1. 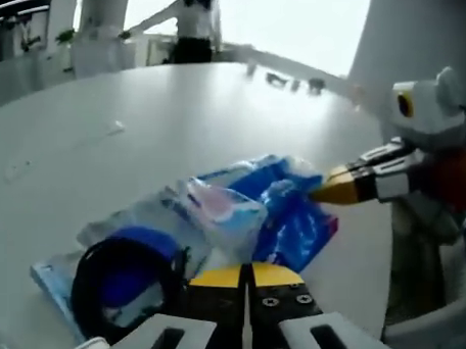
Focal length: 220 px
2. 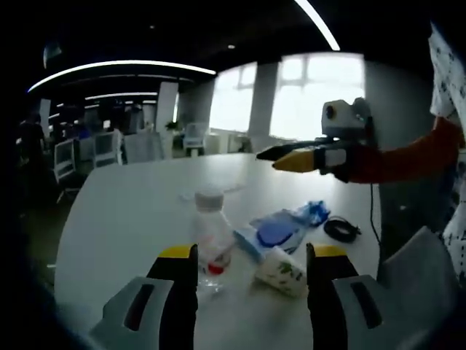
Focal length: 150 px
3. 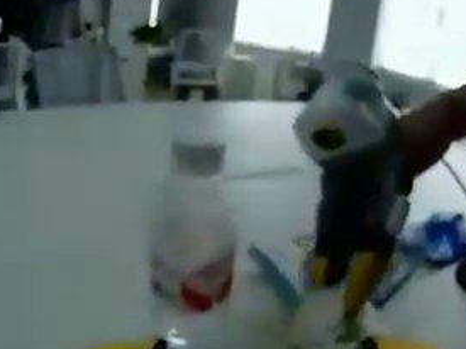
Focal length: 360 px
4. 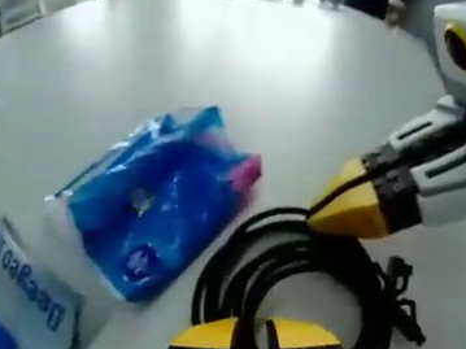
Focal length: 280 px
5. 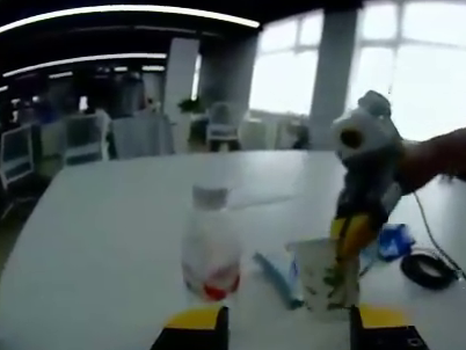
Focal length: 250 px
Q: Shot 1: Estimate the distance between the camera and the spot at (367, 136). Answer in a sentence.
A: The image puts the spot at (367, 136) at a depth of 762 millimeters.
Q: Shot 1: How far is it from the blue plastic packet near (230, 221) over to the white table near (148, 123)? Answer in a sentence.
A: The blue plastic packet near (230, 221) and the white table near (148, 123) sit about 416 millimeters from each other.
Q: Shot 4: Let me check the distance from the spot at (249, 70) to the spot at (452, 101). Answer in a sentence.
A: The direct distance between the spot at (249, 70) and the spot at (452, 101) works out to 259 millimeters.
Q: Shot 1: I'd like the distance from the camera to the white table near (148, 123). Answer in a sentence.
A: The camera sees the white table near (148, 123) at a depth of 469 millimeters.
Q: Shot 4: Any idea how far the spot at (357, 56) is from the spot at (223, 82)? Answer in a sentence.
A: In the real scene, the spot at (357, 56) and the spot at (223, 82) are separated by 344 millimeters, point to point.
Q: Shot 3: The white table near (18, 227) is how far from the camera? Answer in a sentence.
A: The image puts the white table near (18, 227) at a depth of 399 millimeters.
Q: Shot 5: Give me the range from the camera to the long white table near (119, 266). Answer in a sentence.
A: Along the camera's viewing axis, the long white table near (119, 266) is 356 millimeters out.
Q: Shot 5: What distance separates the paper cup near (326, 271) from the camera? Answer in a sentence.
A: Measured from the camera, the paper cup near (326, 271) is 197 millimeters away.
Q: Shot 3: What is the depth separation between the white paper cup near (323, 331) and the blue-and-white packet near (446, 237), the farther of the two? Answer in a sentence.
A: The additional distance from the camera to the blue-and-white packet near (446, 237), beyond the white paper cup near (323, 331), is 228 millimeters.
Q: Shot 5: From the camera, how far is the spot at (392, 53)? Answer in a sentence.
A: The z-distance from the camera to the spot at (392, 53) is 2099 millimeters.
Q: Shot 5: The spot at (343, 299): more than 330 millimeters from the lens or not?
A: no
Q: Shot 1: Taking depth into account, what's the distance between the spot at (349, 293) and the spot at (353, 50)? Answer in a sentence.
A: The segment joining the spot at (349, 293) and the spot at (353, 50) has a length of 2183 millimeters.
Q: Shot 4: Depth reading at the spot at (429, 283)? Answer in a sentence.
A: The spot at (429, 283) has a depth from the camera of 153 millimeters.
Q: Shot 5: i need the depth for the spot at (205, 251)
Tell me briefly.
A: The spot at (205, 251) sits 211 millimeters from the camera.
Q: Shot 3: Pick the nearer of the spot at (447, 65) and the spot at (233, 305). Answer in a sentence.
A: Between the spot at (447, 65) and the spot at (233, 305), the one more in the foreground is the spot at (233, 305).
